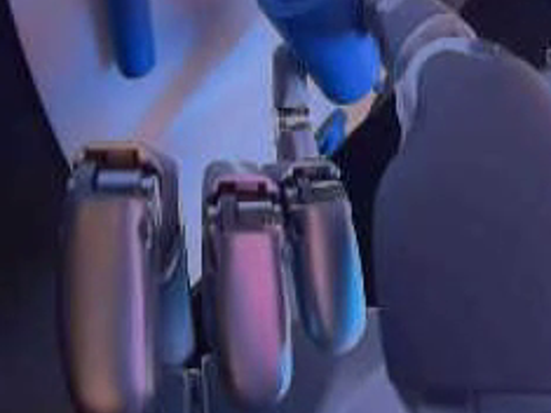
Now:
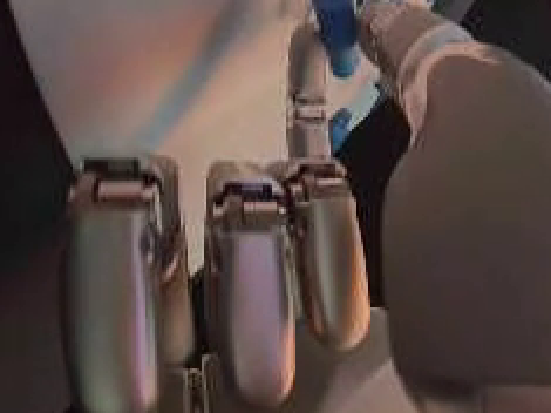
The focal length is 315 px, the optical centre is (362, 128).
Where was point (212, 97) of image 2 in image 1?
[203, 98]
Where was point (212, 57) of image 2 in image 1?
[200, 55]
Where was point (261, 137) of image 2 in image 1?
[251, 144]
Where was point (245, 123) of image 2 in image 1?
[239, 127]
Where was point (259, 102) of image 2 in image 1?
[252, 105]
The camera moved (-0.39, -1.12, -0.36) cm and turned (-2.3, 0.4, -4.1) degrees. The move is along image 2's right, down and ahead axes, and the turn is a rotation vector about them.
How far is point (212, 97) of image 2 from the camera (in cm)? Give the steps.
Match in image 1: (203, 98)
Lens distortion: too large to triangulate
Depth ≈ 15.2 cm
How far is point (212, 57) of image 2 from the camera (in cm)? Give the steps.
Match in image 1: (200, 55)
Lens distortion: too large to triangulate
Depth ≈ 13.3 cm
